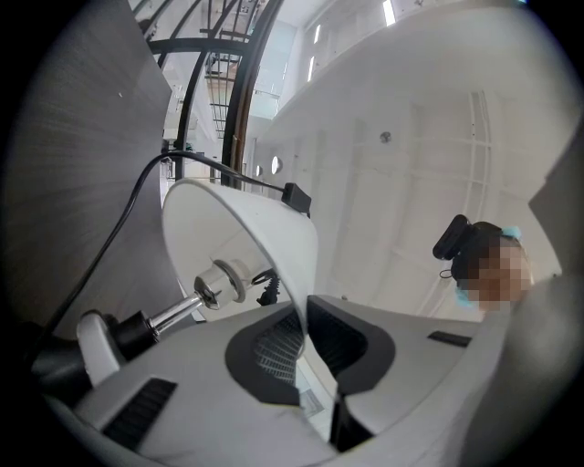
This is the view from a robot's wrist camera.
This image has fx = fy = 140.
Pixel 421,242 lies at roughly 1.89 m from the camera.
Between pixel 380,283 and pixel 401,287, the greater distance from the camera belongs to pixel 380,283.
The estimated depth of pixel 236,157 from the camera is 0.51 m.
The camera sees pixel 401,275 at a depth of 2.23 m.
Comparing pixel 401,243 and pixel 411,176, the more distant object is pixel 401,243.
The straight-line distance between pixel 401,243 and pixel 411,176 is 1.26 m.
